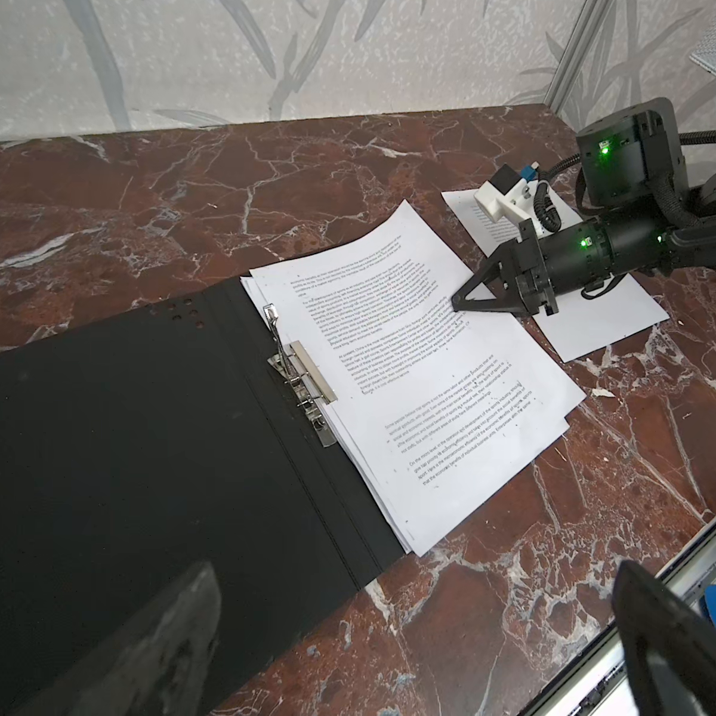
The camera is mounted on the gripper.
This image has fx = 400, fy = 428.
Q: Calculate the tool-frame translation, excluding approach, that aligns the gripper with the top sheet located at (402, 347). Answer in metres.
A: Shift 0.007 m left and 0.094 m down.
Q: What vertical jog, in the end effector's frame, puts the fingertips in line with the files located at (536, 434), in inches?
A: The gripper should go 6.2 in down.
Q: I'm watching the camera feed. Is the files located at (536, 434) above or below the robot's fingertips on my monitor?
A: In the 2D image, the files located at (536, 434) is above the robot's fingertips.
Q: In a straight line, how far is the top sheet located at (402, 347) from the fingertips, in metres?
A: Close to 0.335 m.
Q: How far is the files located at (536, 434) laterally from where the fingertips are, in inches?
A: That's 5.0 in right.
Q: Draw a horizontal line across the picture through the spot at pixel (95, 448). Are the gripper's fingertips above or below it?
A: The gripper's fingertips appear below the spot at pixel (95, 448) in the picture.
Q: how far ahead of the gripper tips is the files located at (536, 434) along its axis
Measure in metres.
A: That'd be 0.266 m.
